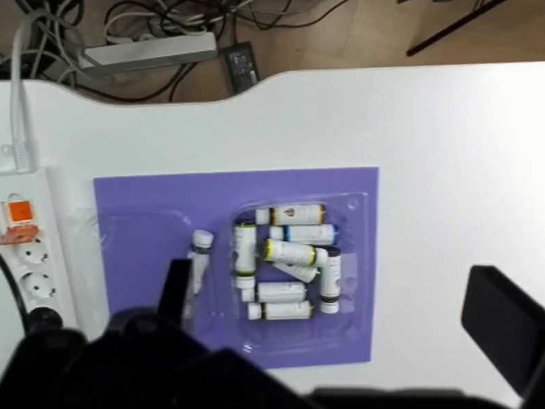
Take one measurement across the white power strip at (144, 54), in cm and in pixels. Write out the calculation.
Real span ≈ 32.2 cm
Edges: (79, 63), (216, 45)
Apparent span = √((216 − 79)² + (63 − 45)²) = 138 px
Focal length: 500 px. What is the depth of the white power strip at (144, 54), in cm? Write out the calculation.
Depth = focal length × real span / apparent span = 500 × 32.2 / 138 = 116.7 cm
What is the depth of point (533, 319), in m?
0.13
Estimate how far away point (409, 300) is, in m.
0.64
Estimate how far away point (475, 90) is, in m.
0.57
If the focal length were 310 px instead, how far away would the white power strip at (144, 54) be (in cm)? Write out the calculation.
Depth = focal length × real span / apparent span = 310 × 32.2 / 138 = 72.3 cm
